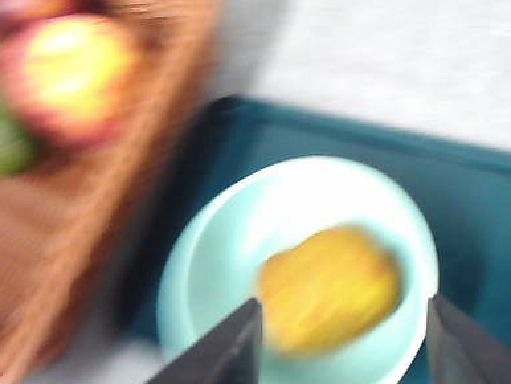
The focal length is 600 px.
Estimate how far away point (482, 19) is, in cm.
36.2
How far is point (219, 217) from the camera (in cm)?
28.8
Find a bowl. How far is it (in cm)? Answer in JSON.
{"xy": [298, 195], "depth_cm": 29.8}
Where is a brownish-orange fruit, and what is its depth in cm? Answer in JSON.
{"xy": [328, 286], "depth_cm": 26.7}
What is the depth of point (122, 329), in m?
0.33
